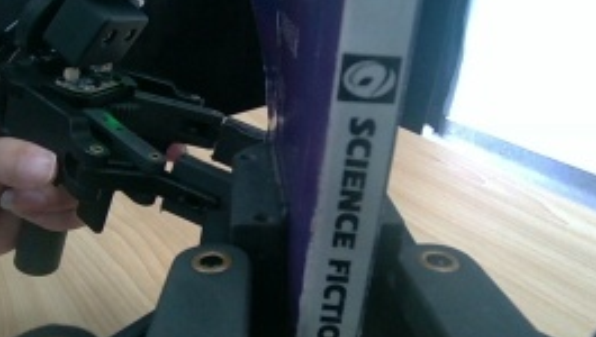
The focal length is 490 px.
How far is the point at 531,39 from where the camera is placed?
170.8cm

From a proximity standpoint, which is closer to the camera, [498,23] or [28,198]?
[28,198]

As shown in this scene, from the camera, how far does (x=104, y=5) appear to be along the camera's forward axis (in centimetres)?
20.5

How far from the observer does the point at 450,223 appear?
1.514ft

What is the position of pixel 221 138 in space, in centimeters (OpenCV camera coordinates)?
(-3.9, -1.5, 24.5)

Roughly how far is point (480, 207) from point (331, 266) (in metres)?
0.454

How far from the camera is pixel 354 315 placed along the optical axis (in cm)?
6.9

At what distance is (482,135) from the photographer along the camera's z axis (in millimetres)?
1940

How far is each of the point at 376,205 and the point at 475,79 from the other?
77.38 inches

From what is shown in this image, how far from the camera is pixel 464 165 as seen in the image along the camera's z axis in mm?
561

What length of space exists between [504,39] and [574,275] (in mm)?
1540

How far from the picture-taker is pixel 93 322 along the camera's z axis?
331mm

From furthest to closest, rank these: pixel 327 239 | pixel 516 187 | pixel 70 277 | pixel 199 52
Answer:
pixel 199 52 → pixel 516 187 → pixel 70 277 → pixel 327 239

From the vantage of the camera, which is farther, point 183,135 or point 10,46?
point 183,135

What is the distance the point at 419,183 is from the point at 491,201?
0.070m

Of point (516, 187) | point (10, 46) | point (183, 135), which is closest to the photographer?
point (10, 46)

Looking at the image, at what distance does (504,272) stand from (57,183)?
1.135ft

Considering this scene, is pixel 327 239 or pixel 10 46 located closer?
pixel 327 239

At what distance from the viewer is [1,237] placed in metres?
0.246

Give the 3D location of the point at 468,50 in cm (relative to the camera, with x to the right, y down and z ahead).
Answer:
(62.7, -43.9, 186.1)

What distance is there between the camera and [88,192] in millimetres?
179

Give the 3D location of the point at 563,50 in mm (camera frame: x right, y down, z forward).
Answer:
(859, -386, 1661)

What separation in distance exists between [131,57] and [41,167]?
1.125 meters
